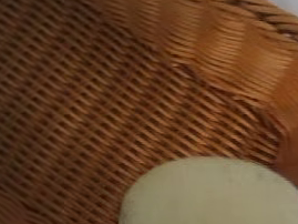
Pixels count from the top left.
[request] What's the range from the camera to the point at (26, 62)?
[reply] It's 335mm away.
[request] Estimate, in the real 3D scene, the distance from the basket at pixel (73, 111) to the point at (103, 155).
[reply] About 31mm, straight-line.
[request] Using depth, how far is the point at (164, 3) from the point at (7, 39)?
[reply] Looks like 102mm.
[request] What's the camera's distance to the point at (38, 40)?
[reply] Looks like 338mm.
[request] The point at (167, 125) and the point at (26, 62): distance?
[reply] 88mm
[request] Checking: how far is the point at (103, 155) from my camera right now?
[reply] Maybe 321mm.
[request] depth of the basket at pixel (73, 111)
[reply] About 328mm.
[request] in the picture how much farther away the point at (7, 39) is than the point at (164, 3)
[reply] Something like 52mm.
